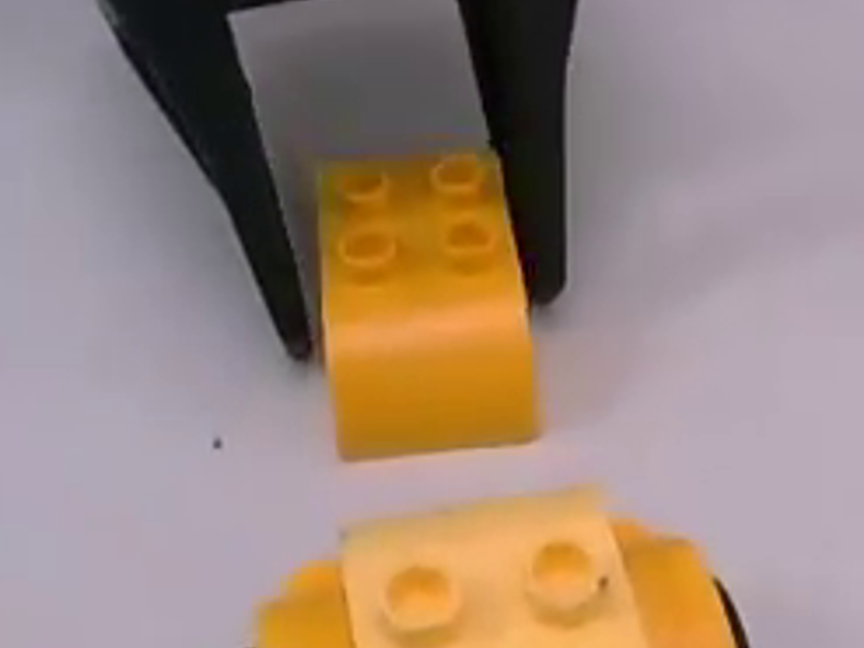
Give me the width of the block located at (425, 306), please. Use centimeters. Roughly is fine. around 3 centimeters
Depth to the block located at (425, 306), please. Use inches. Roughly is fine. around 8 inches
